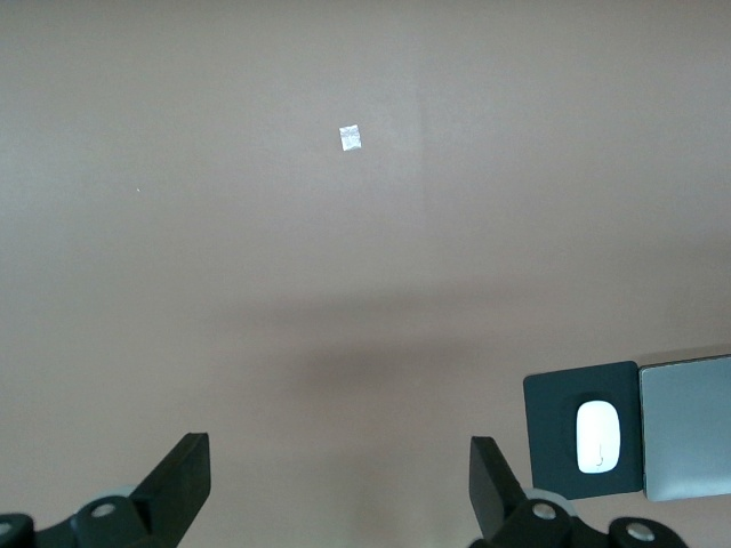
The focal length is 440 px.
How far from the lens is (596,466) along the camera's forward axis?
636 mm

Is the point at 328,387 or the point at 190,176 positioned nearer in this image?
the point at 190,176

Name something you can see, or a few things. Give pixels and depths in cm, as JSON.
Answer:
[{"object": "small pale scrap", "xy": [351, 137], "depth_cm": 57.7}, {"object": "silver laptop", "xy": [685, 429], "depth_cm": 63.2}, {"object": "white mouse", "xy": [596, 435], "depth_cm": 62.7}]

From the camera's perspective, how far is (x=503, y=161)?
578 mm

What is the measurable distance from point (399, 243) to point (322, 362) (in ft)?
0.656

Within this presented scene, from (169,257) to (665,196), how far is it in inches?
26.51

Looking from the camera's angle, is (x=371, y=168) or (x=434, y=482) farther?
(x=434, y=482)

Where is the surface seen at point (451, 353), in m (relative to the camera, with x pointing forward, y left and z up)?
(0.625, -0.117, -0.105)

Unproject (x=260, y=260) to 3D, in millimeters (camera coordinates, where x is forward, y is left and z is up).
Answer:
(607, 148, 25)

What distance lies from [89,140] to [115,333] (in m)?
0.267

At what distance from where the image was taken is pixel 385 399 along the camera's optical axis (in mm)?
638

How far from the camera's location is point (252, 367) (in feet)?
2.079

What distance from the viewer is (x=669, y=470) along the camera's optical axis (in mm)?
644

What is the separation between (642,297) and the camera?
0.606 meters

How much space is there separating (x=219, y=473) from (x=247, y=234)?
36.5cm

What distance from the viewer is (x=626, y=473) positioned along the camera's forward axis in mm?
649

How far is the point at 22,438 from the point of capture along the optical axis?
0.661m
